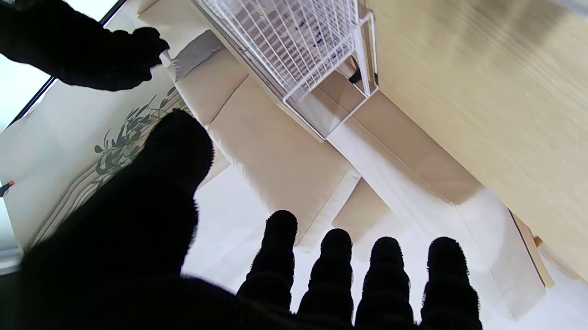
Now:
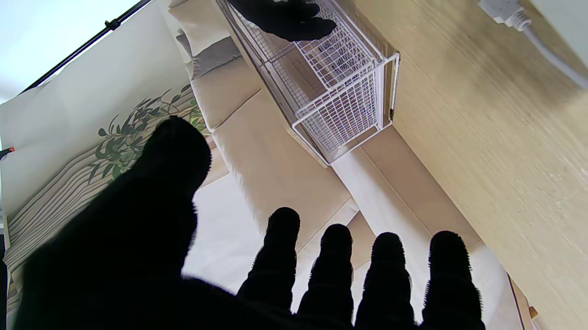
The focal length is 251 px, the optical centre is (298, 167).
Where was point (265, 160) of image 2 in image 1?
[263, 146]
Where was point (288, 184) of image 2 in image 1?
[289, 165]
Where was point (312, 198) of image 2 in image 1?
[314, 174]
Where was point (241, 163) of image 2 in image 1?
[240, 153]
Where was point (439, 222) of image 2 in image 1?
[440, 175]
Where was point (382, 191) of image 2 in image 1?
[379, 154]
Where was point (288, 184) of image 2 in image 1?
[289, 164]
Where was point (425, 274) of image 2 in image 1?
[433, 225]
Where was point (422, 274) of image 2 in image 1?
[430, 226]
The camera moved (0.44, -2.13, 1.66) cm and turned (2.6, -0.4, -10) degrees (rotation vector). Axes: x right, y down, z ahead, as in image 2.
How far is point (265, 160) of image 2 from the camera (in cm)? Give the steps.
Match in image 1: (263, 146)
Lens distortion: small
With the camera's turn undone = (263, 146) rotated by (-2.6, 0.4, 10) degrees = (268, 152)
Disparity in y = 152 - 160 = -8 px, too small to triangulate
Depth by eye ≈ 60.8 cm
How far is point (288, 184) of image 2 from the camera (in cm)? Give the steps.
Match in image 1: (289, 165)
Lens distortion: small
With the camera's turn undone = (289, 165) rotated by (-2.6, 0.4, 10) degrees = (290, 175)
Disparity in y = 175 - 184 = -9 px, too small to triangulate
Depth by eye ≈ 59.4 cm
